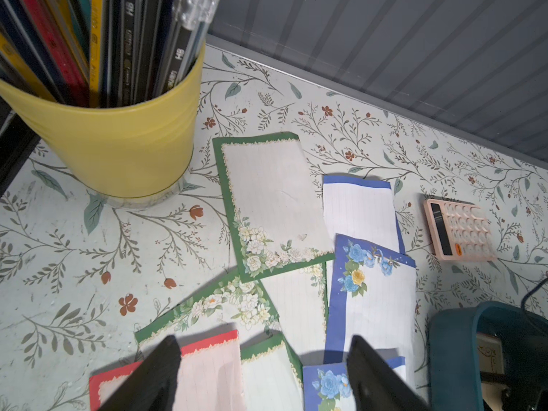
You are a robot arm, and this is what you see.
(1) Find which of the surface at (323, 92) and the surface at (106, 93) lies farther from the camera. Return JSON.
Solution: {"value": "surface at (323, 92)"}
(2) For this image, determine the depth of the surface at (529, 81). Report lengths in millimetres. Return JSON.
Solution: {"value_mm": 427}
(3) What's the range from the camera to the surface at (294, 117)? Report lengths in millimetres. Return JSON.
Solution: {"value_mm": 359}
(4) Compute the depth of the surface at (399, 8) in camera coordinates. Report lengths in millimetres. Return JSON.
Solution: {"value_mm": 337}
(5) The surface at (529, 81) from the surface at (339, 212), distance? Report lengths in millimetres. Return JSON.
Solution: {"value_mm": 401}
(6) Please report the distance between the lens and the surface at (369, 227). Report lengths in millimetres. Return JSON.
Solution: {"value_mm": 339}
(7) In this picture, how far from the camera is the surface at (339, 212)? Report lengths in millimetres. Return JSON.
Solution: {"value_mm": 331}
